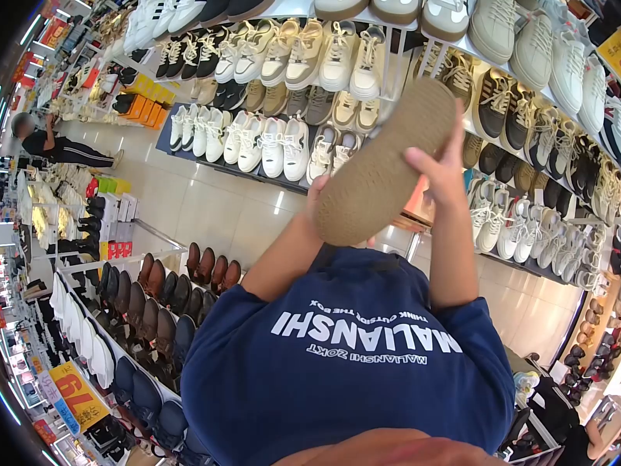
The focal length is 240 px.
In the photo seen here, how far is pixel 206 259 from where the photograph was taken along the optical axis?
1609mm

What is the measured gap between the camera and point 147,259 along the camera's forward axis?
1181 millimetres

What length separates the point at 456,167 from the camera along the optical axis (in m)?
0.274

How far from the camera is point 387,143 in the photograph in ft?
0.888

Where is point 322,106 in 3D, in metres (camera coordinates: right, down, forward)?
(0.043, -0.552, 0.940)

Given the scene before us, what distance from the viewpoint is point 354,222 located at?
320 mm

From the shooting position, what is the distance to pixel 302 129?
0.951 meters

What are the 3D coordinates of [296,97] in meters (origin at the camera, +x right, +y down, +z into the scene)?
(-0.074, -0.618, 0.967)

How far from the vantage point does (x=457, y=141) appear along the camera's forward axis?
26.8 centimetres

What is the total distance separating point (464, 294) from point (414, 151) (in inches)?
10.36

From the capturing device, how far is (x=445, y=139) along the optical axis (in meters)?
0.264

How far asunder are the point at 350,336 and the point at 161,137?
1.558 m

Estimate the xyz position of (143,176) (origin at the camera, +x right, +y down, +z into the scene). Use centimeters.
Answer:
(-210.4, -68.7, 239.6)

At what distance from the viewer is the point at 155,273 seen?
1.174 m

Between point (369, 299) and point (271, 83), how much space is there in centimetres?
73.8

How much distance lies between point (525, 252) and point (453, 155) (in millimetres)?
951
